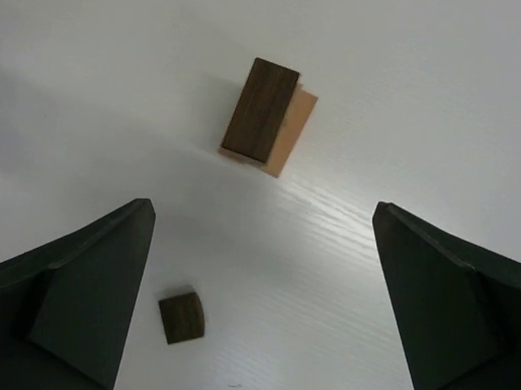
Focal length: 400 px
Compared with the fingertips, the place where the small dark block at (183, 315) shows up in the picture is lower.
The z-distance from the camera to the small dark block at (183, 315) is 31 cm.
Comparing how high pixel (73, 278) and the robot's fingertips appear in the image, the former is lower.
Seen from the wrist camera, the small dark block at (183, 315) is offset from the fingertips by 6 cm to the left.
